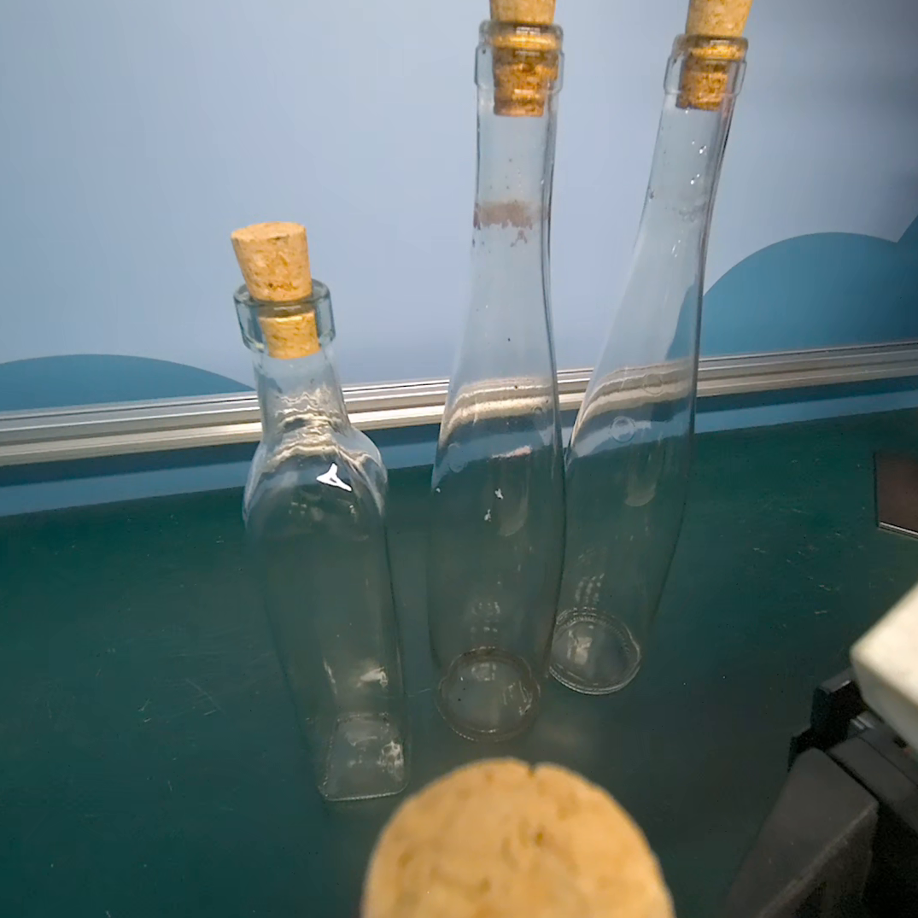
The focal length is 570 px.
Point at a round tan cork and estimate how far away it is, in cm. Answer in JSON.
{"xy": [516, 3], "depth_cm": 16.9}
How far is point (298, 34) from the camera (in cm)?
38.1
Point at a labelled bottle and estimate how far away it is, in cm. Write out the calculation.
Position in the image: (317, 484)
Opposite edges: (244, 516), (385, 505)
Size in the image = sqrt((385 - 244)^2 + (516 - 505)^2) = 141 px
Physical size: about 5.0 cm
Depth = focal length * physical size / size in the image = 570 * 5.0 / 141 = 20.2 cm
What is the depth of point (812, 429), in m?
0.66
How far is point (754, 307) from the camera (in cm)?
60.9
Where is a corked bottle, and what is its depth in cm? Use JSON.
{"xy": [499, 470], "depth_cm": 24.4}
